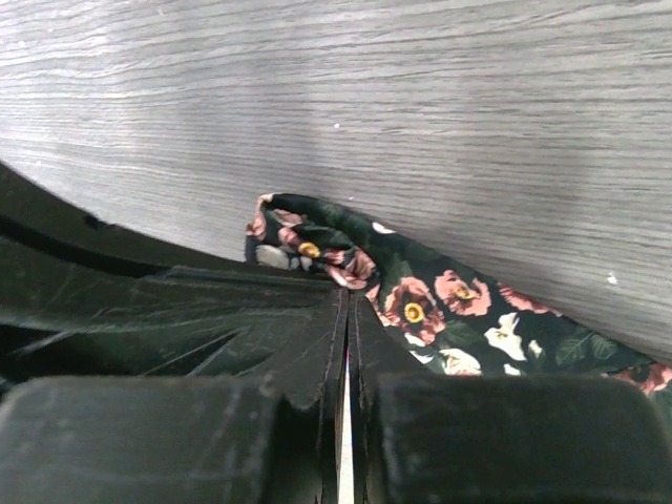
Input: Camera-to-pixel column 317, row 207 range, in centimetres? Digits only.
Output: 16.9
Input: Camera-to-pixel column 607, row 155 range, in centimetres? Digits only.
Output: 11.3
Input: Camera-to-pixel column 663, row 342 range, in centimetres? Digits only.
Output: 11.9
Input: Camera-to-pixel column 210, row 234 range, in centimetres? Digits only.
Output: 22.1
